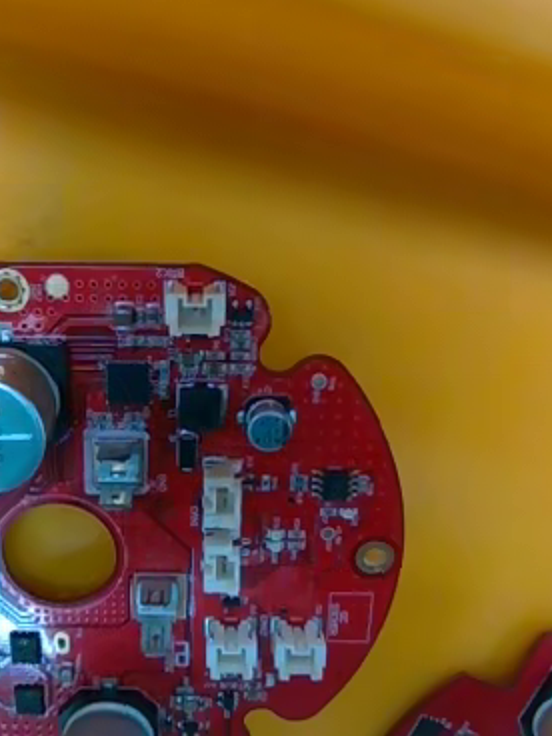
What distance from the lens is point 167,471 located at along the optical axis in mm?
118

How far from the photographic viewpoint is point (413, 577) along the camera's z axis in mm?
148

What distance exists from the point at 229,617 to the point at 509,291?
0.07m

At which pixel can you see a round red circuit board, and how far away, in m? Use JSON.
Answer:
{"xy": [111, 521], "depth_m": 0.120}

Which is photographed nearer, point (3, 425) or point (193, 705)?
point (3, 425)

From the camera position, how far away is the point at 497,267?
13.2 cm

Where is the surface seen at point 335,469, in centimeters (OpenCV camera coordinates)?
(0.9, 1.6, 12.1)

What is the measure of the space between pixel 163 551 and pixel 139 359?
31 millimetres

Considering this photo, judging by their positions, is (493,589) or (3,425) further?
(493,589)

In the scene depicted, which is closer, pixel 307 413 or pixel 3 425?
pixel 3 425

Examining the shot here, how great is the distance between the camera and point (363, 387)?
133mm

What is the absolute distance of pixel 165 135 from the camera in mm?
112

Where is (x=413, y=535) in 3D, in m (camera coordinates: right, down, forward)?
(0.025, 0.031, 0.145)

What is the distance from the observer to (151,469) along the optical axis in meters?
0.12

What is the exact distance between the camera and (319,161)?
0.12 m

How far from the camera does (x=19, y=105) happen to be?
0.11 meters

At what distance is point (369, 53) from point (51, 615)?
10.0 centimetres

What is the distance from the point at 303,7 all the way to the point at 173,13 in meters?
0.02
